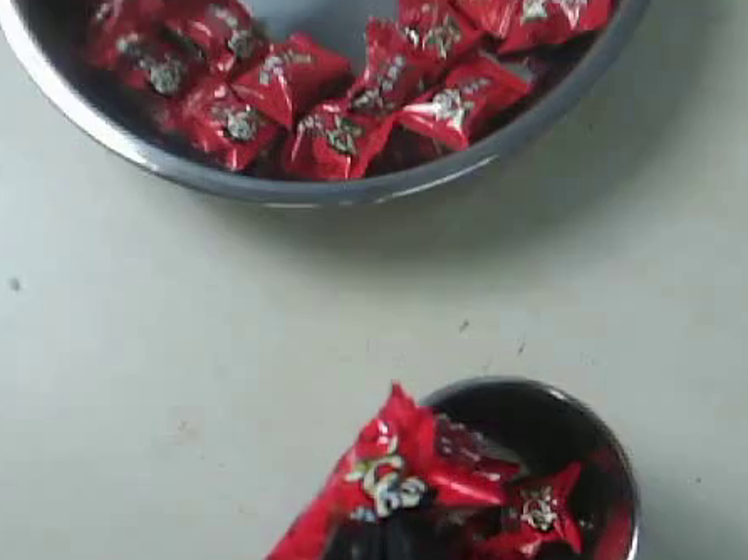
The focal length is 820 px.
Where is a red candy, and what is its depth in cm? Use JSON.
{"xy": [301, 72], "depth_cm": 28.9}
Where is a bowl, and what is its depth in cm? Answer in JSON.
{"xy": [44, 22], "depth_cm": 28.4}
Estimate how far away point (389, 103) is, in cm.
28.8
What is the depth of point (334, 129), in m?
0.282
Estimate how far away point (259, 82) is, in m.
0.291
